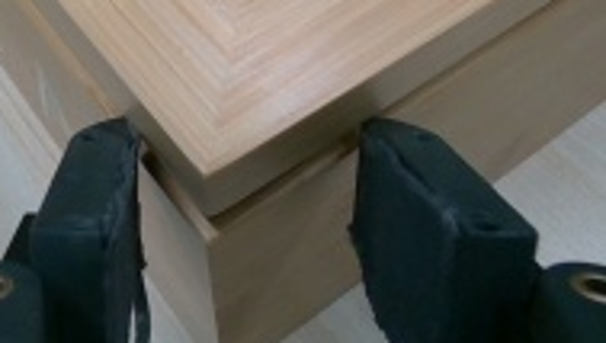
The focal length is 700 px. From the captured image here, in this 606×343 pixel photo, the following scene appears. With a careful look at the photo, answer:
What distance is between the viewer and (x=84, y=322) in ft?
0.222

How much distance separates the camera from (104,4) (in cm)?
8.3

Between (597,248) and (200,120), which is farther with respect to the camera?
(597,248)

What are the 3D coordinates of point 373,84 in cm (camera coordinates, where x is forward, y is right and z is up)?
(8.4, 0.8, 1.0)

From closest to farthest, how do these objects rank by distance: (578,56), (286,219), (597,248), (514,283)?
(514,283) → (286,219) → (578,56) → (597,248)

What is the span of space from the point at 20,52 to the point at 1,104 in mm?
49

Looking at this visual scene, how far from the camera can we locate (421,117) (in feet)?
0.335

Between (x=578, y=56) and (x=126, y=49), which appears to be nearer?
(x=126, y=49)

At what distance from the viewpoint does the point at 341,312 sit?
17.2 cm

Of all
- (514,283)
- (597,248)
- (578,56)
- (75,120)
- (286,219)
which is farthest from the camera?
(597,248)

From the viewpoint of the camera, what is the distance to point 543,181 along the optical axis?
0.642ft

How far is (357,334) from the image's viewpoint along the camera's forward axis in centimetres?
17.0

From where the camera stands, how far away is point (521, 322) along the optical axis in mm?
75

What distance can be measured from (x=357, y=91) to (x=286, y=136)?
0.010 metres

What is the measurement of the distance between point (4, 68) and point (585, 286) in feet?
0.577

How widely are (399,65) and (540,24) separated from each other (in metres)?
0.029

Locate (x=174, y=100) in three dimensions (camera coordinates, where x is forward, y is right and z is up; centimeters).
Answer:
(7.6, -1.4, 0.8)

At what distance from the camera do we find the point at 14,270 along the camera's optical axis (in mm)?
65

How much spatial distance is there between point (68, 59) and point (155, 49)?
0.025 metres

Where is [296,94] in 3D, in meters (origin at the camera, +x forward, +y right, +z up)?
(0.081, -0.001, 0.009)

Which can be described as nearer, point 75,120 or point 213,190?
point 213,190

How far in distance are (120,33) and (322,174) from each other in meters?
0.031

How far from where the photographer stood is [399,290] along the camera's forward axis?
0.085m
